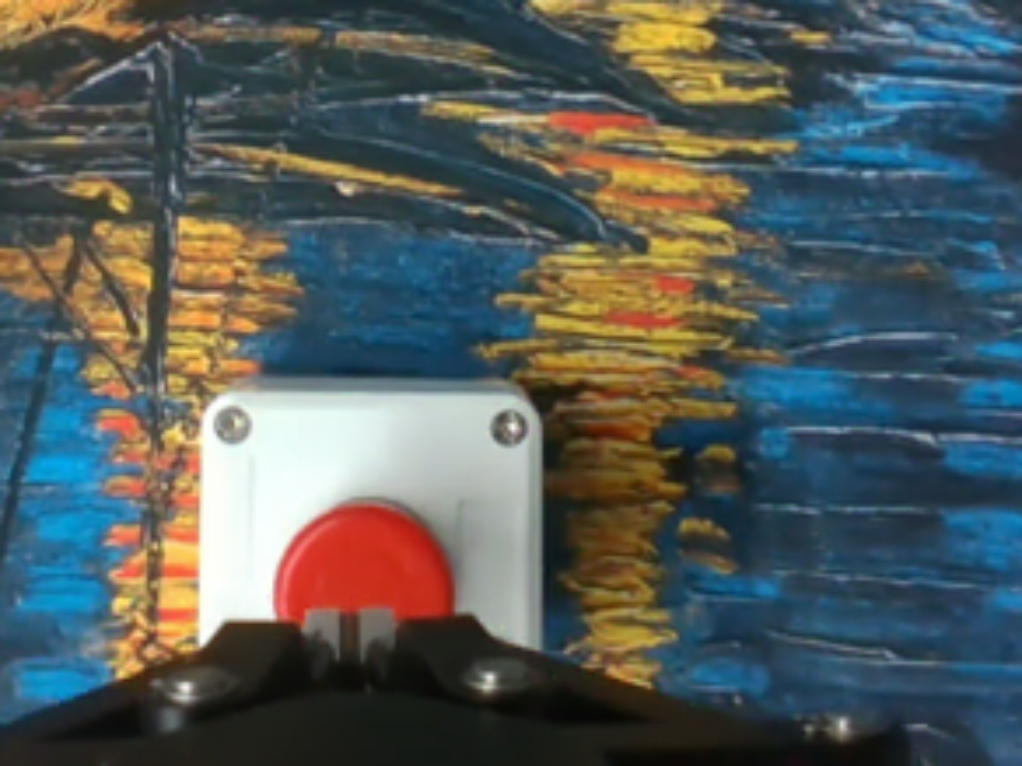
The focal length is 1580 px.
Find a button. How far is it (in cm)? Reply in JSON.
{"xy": [362, 561], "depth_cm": 28.0}
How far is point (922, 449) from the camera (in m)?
0.364
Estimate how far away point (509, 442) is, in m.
0.306
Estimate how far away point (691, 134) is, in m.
0.366
